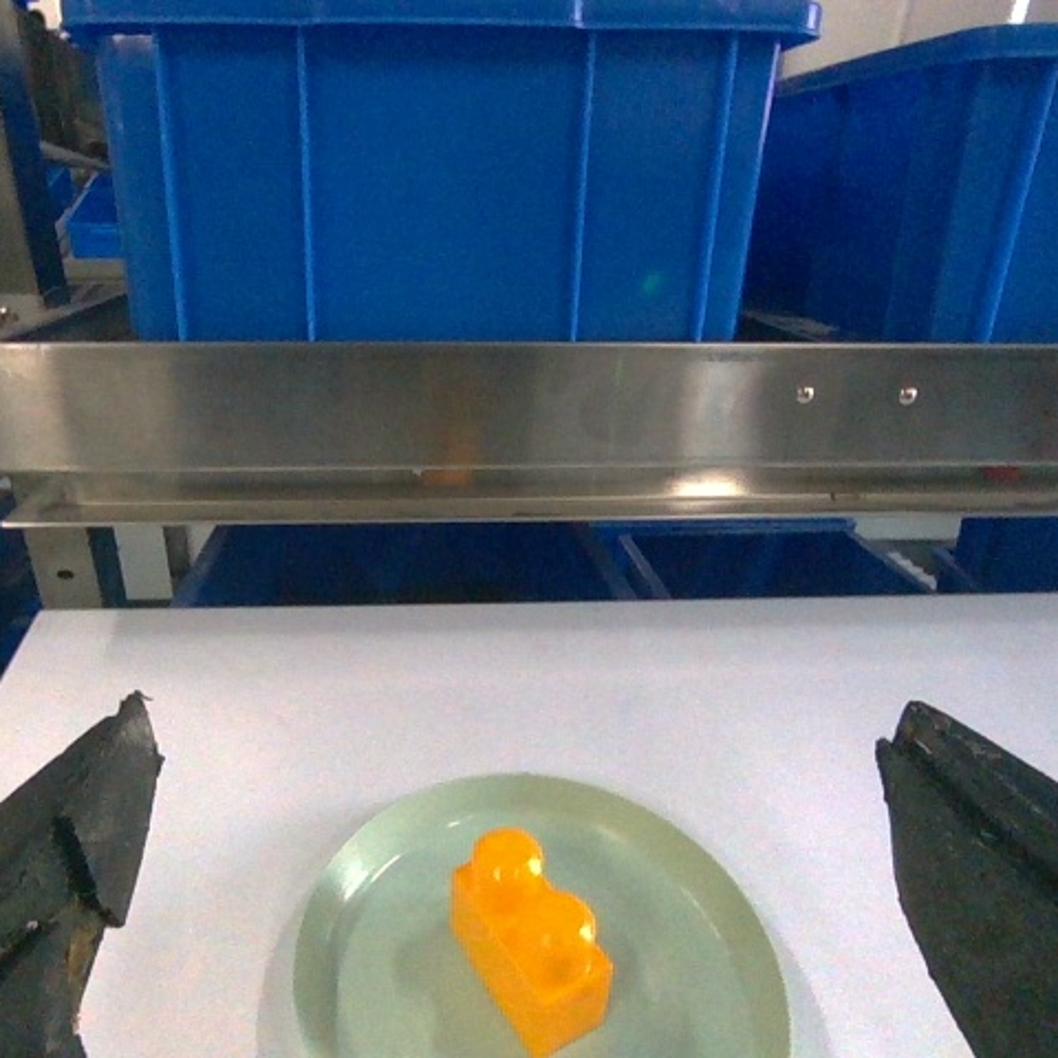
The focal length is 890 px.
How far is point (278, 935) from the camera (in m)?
0.357
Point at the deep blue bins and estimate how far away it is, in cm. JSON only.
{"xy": [439, 179], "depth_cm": 42.5}
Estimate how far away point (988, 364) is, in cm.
46.9
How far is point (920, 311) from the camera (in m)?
0.480
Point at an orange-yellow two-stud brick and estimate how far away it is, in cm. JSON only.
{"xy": [532, 937], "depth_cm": 30.3}
